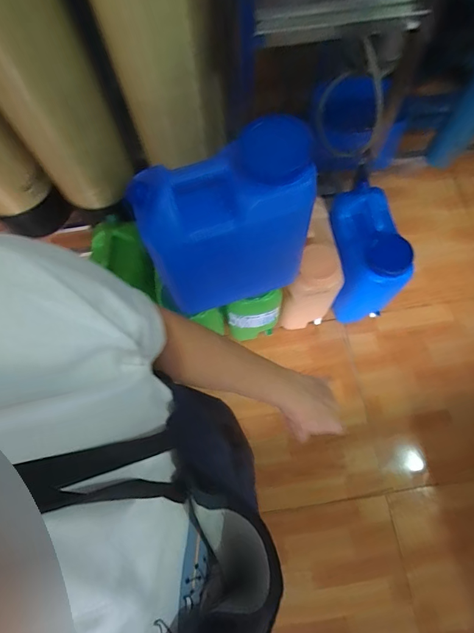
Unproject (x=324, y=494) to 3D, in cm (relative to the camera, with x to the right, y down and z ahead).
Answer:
(28.3, 57.8, 124.2)

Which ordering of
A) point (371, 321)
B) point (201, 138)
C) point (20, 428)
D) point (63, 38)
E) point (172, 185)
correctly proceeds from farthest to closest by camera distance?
point (371, 321), point (201, 138), point (63, 38), point (172, 185), point (20, 428)

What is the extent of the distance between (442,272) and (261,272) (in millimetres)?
934

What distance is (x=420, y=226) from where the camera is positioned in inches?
59.60

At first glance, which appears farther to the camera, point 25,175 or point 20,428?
point 25,175

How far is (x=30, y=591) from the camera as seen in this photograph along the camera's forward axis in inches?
6.37

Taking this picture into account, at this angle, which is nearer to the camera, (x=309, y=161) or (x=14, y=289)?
(x=14, y=289)

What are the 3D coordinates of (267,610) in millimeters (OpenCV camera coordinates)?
(20, 193, 252)

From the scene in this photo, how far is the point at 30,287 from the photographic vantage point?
7.51 inches

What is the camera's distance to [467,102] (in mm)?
1033

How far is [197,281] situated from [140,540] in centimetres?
64.6

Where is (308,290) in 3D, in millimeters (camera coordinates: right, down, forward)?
(199, -72, 1066)

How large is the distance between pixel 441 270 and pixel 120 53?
4.152 ft

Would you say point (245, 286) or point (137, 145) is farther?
point (137, 145)

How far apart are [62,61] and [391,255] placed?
907mm

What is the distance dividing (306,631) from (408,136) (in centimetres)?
168.1

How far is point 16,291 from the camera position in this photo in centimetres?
18.5

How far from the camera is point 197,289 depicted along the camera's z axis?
869mm

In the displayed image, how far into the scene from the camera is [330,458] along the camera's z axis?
50.04 inches

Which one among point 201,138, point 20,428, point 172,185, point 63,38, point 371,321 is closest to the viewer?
point 20,428

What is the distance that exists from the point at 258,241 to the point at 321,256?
0.315 meters

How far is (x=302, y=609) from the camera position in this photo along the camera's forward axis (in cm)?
113.4

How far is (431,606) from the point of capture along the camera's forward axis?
1116 mm
